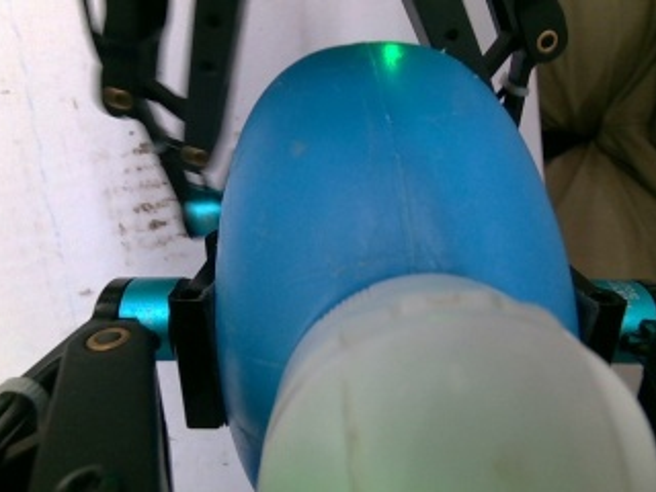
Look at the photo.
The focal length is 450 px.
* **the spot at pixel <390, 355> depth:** 0.061 meters
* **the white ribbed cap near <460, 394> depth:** 0.058 meters
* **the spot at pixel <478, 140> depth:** 0.090 meters
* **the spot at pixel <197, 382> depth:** 0.096 meters
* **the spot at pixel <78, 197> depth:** 0.267 meters
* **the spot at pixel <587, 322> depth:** 0.095 meters
